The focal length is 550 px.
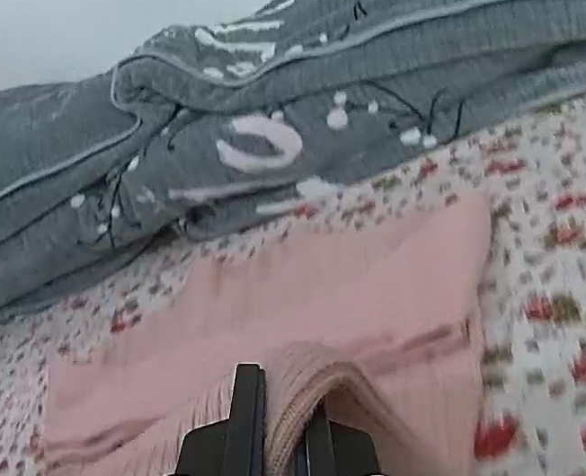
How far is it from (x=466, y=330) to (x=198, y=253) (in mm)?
413

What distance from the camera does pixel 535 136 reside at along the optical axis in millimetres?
487

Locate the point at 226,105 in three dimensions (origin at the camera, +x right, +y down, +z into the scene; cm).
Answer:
(-7.7, -15.4, 63.2)

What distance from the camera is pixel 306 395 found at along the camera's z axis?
10.7cm

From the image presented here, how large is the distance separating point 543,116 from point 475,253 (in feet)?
0.749

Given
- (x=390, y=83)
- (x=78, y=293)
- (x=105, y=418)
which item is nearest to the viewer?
(x=105, y=418)

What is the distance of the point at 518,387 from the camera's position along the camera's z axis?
266 mm

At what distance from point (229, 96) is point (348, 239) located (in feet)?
0.794

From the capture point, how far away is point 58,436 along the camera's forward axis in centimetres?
42.6

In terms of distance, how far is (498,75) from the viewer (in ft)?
1.743

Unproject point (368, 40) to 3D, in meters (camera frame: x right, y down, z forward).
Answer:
(0.080, -0.205, 0.551)

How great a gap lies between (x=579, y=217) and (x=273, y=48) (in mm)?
448

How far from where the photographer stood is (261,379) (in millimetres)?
115

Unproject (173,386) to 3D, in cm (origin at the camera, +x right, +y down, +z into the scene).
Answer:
(-9.1, 11.4, 40.7)

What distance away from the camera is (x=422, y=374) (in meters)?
0.306

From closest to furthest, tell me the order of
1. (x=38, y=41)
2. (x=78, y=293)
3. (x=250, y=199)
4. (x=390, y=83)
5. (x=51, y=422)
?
(x=51, y=422)
(x=390, y=83)
(x=250, y=199)
(x=78, y=293)
(x=38, y=41)

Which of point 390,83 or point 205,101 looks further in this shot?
point 205,101

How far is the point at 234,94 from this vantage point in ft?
2.062

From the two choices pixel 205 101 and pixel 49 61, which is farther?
pixel 49 61

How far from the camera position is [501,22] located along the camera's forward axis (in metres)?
0.490

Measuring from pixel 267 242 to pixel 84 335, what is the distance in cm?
25.6

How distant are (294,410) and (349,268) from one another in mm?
358

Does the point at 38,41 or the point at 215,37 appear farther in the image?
the point at 38,41
